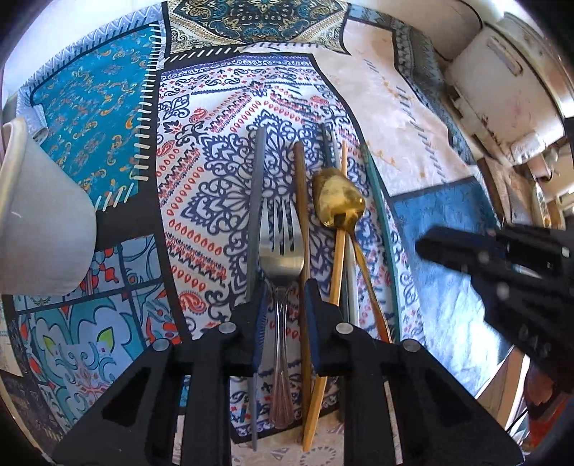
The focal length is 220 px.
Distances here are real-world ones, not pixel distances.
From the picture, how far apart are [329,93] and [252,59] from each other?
9.0 centimetres

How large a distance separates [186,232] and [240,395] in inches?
4.30

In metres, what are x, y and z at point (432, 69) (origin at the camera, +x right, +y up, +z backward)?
(0.237, 0.265, -0.226)

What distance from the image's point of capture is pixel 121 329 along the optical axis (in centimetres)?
10.0

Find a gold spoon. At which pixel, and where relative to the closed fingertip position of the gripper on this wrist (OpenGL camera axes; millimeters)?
(337, 197), offset (32, 56, -7)

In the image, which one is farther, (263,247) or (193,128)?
(193,128)

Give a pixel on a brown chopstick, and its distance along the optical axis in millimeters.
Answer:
(300, 200), 148 millimeters

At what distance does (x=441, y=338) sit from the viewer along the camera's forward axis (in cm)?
14.9

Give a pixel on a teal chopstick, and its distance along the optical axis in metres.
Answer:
[380, 214], 0.162 metres

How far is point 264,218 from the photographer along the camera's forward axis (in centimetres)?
13.3

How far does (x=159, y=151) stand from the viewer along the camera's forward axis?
0.134m

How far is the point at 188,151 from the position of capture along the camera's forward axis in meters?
0.138

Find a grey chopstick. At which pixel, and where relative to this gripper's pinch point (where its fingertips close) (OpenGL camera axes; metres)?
(257, 179), offset (-0.020, 0.070, -0.015)

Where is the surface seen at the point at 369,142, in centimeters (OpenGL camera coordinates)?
(7.5, 8.0, -18.0)

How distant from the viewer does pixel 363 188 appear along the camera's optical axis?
0.165m

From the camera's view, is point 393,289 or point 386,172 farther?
point 386,172

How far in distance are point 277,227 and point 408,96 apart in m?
0.244

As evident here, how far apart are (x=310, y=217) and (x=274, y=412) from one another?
13.5cm

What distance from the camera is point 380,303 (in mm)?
144

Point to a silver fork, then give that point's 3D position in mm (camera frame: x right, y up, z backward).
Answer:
[282,251], at (-3, -11, -121)

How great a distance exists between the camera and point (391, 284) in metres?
0.150

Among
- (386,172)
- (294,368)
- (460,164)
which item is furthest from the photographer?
(460,164)
